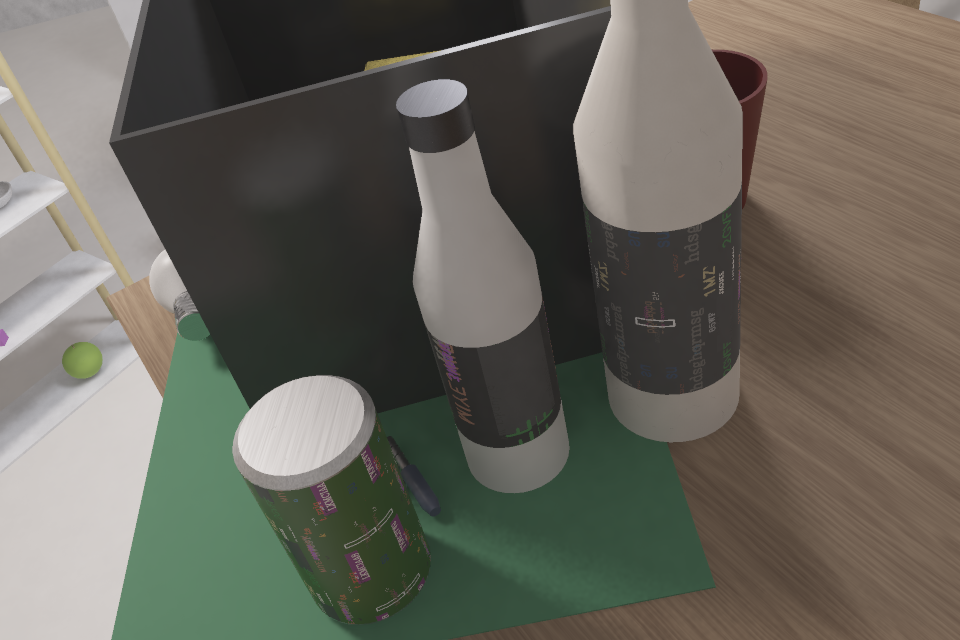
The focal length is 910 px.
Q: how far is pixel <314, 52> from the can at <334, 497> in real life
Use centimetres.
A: 52.1 centimetres
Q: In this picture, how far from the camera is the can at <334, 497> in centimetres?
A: 39.3 centimetres
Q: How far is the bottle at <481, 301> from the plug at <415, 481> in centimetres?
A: 14.5 centimetres
